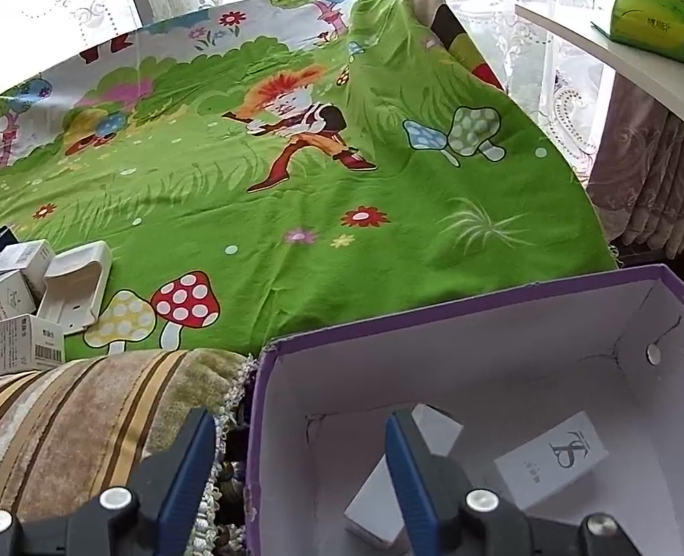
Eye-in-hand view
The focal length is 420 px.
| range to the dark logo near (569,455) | 9.6 in |
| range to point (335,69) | 19.6 in |
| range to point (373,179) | 14.4 in |
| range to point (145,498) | 2.7 in |
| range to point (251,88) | 21.0 in |
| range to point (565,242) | 11.1 in |
